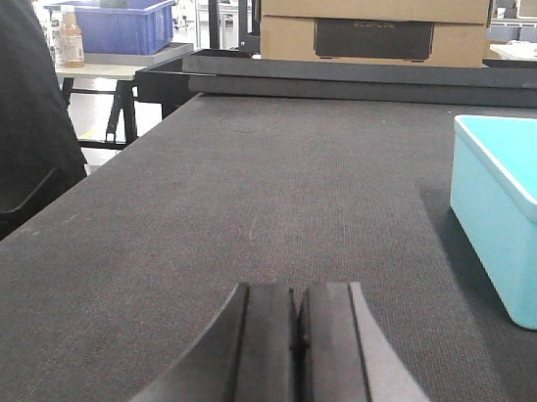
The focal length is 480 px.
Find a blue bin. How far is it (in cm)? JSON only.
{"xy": [137, 29], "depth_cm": 158.6}
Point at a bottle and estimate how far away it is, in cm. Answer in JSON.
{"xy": [70, 29], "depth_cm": 149.5}
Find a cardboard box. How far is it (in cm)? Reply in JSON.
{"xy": [287, 37], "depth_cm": 101.1}
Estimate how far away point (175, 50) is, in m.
1.773
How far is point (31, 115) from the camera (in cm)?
91.6
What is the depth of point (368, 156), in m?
0.696
